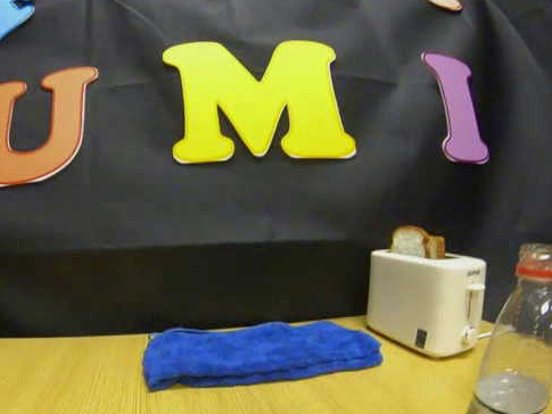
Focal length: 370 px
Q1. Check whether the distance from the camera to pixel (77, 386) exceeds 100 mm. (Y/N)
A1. Y.

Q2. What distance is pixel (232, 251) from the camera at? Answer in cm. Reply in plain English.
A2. The z-distance from the camera to pixel (232, 251) is 60.8 cm.

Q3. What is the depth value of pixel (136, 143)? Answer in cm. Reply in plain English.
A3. The range from the camera to pixel (136, 143) is 61.7 cm.

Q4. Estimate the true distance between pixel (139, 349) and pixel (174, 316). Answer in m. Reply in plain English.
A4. The actual distance between pixel (139, 349) and pixel (174, 316) is close to 0.104 m.

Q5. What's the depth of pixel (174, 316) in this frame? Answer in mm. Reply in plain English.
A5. Along the camera's viewing axis, pixel (174, 316) is 587 mm out.

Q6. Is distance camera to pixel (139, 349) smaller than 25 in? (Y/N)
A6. Y.

